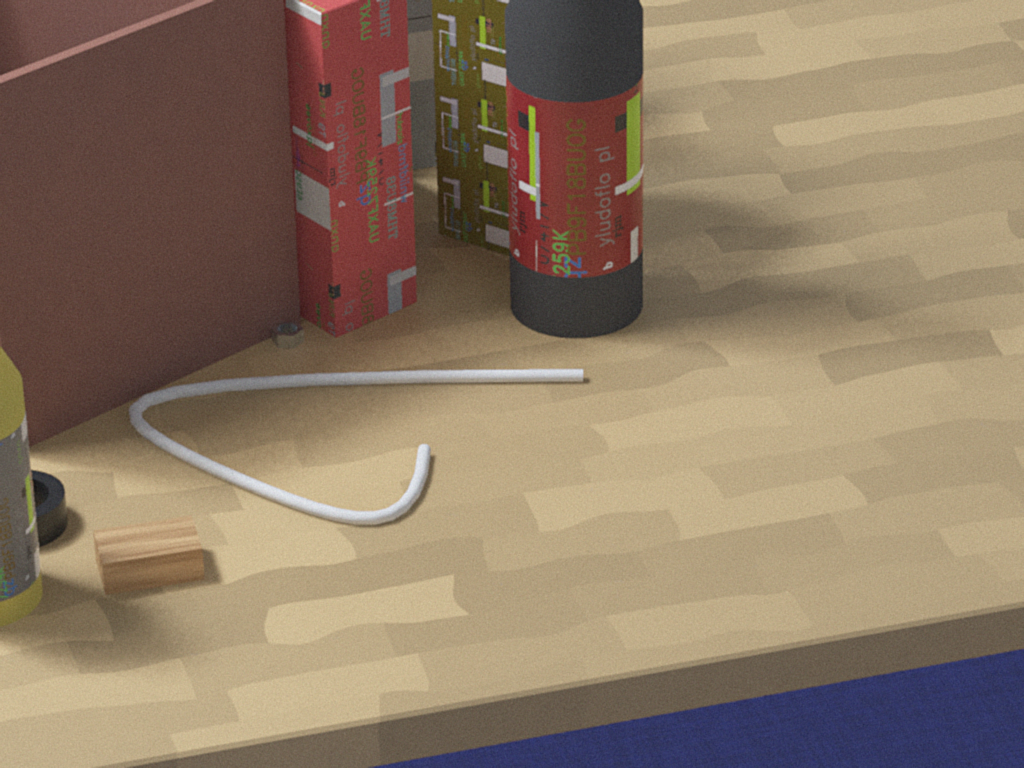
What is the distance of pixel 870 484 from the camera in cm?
203.6

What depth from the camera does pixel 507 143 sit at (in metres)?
2.140

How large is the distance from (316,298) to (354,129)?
0.362 feet

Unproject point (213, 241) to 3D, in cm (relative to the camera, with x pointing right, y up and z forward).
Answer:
(-16.4, 7.8, 211.4)

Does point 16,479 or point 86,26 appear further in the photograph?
point 86,26

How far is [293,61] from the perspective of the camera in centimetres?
210.2

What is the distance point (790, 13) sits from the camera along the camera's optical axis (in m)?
2.513

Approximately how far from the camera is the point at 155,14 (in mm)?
2170

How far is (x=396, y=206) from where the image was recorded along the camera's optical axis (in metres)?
2.162

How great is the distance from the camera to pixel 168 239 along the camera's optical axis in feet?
6.858

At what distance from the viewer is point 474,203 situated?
7.361 feet

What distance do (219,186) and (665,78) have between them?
0.432 meters

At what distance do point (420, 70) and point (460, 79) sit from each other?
0.104 metres

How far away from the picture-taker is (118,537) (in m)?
1.970

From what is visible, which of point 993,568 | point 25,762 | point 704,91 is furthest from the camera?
point 704,91

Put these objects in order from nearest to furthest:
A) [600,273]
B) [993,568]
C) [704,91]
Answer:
[993,568], [600,273], [704,91]

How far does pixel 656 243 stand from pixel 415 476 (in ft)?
0.953

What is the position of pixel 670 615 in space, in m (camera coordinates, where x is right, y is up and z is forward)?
(0.080, -0.117, 1.938)

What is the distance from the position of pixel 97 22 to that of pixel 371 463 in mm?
340

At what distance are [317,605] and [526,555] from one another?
0.114 meters

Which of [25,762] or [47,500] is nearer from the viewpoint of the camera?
[25,762]

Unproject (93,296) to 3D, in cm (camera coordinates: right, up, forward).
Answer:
(-22.5, 4.7, 206.9)

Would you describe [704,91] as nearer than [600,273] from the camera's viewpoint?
No
